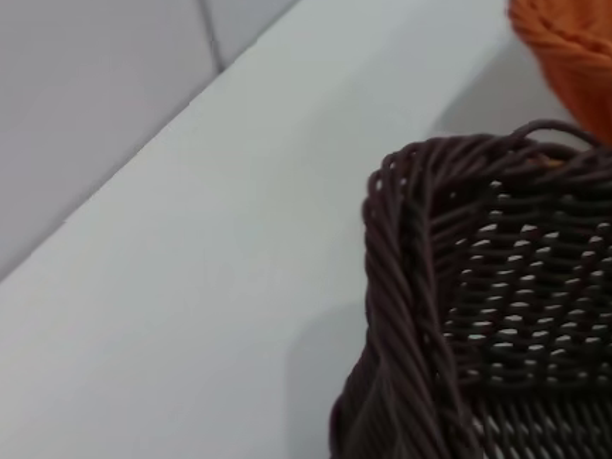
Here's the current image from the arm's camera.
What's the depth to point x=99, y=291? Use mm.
432 millimetres
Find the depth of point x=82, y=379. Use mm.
402 millimetres
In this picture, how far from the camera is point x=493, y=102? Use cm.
47.4 centimetres
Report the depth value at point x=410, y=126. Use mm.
472 millimetres
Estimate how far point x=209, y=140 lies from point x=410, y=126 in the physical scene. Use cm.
11.3 centimetres
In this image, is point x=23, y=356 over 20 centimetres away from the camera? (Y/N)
Y
